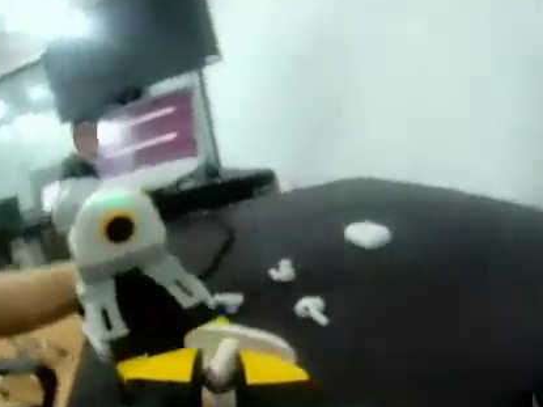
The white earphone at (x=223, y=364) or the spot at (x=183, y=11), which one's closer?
The white earphone at (x=223, y=364)
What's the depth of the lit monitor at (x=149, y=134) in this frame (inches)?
29.9 inches
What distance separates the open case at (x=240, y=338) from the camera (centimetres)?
11.4 centimetres
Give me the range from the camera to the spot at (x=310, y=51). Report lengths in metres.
0.889 metres
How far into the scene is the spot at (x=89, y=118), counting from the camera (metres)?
0.772 metres
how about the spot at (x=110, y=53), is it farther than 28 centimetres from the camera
Yes
